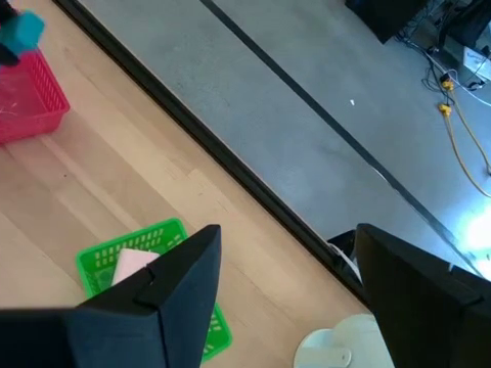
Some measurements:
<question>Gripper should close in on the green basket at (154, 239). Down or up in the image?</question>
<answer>down</answer>
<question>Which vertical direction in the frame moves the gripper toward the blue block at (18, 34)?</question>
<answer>up</answer>
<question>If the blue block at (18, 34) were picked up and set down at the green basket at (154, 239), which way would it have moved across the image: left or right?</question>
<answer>right</answer>
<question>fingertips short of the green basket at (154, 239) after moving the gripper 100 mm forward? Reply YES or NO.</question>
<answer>YES.</answer>
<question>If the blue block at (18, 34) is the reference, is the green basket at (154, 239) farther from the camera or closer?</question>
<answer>farther</answer>
